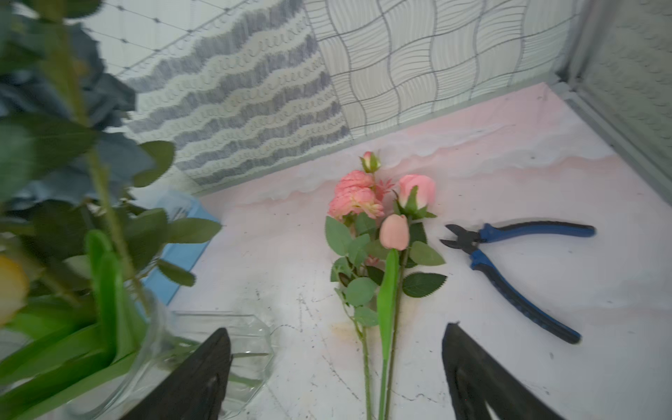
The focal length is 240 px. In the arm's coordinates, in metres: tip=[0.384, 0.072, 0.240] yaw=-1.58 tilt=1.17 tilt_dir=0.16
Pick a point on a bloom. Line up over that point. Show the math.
Bloom: pixel (395, 237)
Going straight down, the gripper lands at: (405, 384)
Error right in the picture ≈ 0.020 m (as if seen from straight overhead; perspective puts the point's pixel left of the landing spot)
Error up in the picture ≈ 0.132 m
Picture right, in the arm's axes = (cos(yaw), sin(yaw)) = (cos(-1.58), sin(-1.58)) = (-0.009, -1.000)
Picture up, in the arm's axes = (-sin(yaw), cos(yaw)) = (1.000, -0.009)
Move = error right × picture right + error up × picture up = 0.020 × (-0.009, -1.000) + 0.132 × (1.000, -0.009) = (0.132, -0.021) m
Goal = tip + move = (0.384, 0.072) + (0.132, -0.021) = (0.516, 0.051) m
Distance to move = √(0.132² + (-0.021)²) = 0.134 m
Lined up before moving (within 0.02 m)? 0.134 ≥ 0.02, so no
